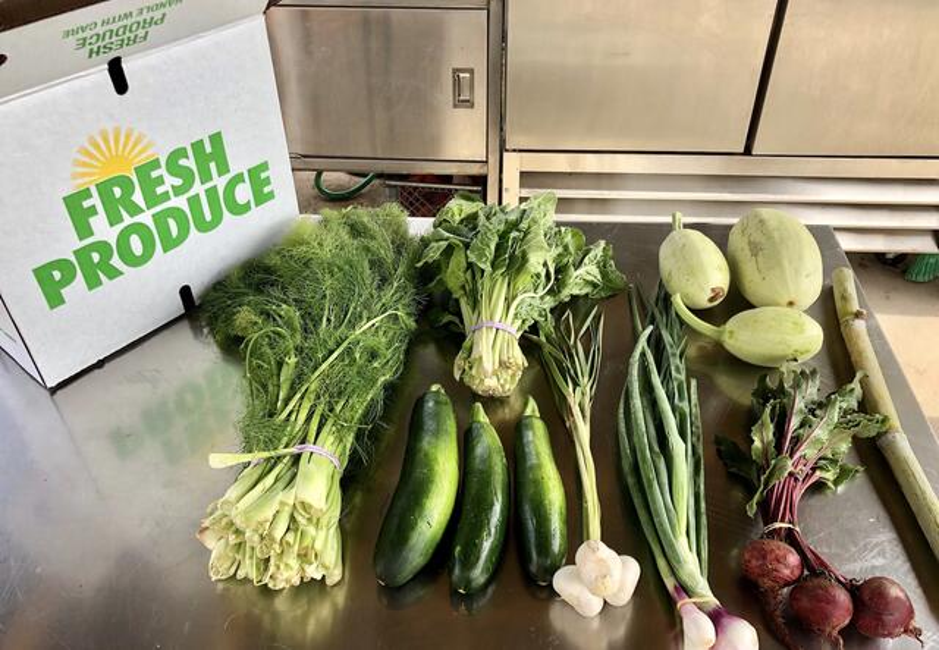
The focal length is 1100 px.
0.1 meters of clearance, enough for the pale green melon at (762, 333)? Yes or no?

yes

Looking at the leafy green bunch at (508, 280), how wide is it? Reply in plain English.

Somewhere near 0.23 meters.

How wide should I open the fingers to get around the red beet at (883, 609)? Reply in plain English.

roughly 0.05 meters

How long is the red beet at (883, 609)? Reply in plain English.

Estimated 0.07 meters.

